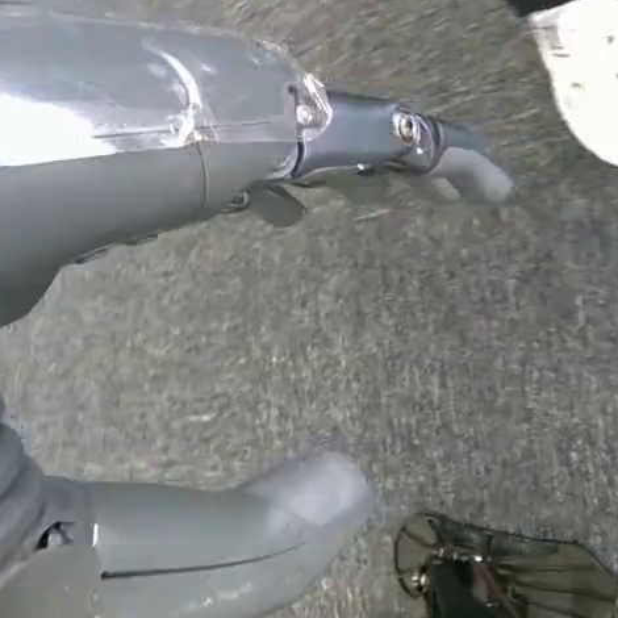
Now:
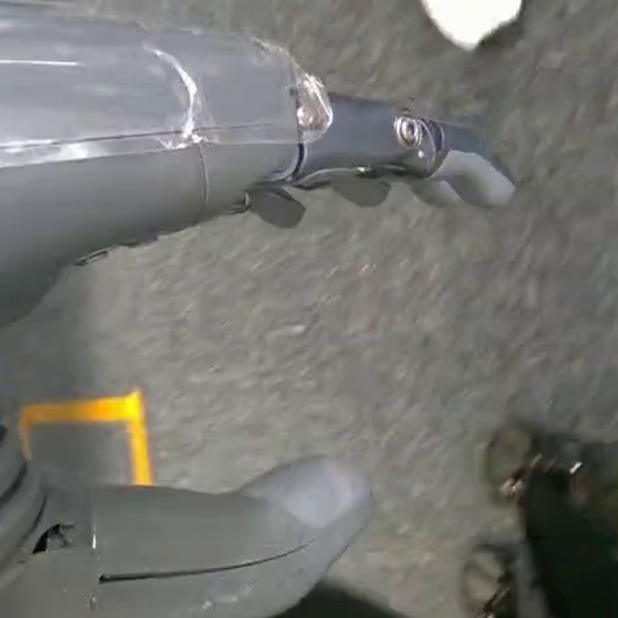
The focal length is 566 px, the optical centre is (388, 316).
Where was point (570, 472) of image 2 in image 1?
[475, 560]
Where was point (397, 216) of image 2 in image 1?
[308, 310]
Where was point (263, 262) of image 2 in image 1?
[172, 349]
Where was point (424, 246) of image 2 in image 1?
[333, 340]
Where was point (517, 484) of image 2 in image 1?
[424, 576]
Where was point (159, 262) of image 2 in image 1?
[60, 344]
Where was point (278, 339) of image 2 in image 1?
[184, 428]
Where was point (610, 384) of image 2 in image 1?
[507, 475]
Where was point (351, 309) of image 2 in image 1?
[261, 399]
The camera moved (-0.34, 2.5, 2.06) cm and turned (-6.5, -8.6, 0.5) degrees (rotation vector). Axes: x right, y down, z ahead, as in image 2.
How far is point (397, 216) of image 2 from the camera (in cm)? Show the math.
In image 1: (308, 310)
Lens distortion: small
Without the rotation = (308, 310) rotated by (6.5, 8.6, -0.5) degrees = (393, 246)
Parallax in y = 246 − 216 = 30 px
Pixels from centre = 246 − 316 = -70 px
Depth = (focal length × move down − pixels from centre × move ahead) ÷ parallax = (566 × 2.5 − (-70) × 2.06) ÷ 30 = (1415 − (-144.2)) ÷ 30 = 1559.2 ÷ 30 = 52.0 cm
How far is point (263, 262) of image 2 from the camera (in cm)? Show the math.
In image 1: (172, 349)
Lens distortion: small
Without the rotation = (172, 349) rotated by (6.5, 8.6, -0.5) degrees = (265, 286)
Parallax in y = 286 − 262 = 24 px
Pixels from centre = 286 − 316 = -30 px
Depth = (focal length × move down − pixels from centre × move ahead) ÷ parallax = (566 × 2.5 − (-30) × 2.06) ÷ 24 = (1415 − (-61.8)) ÷ 24 = 1476.8 ÷ 24 = 61.5 cm
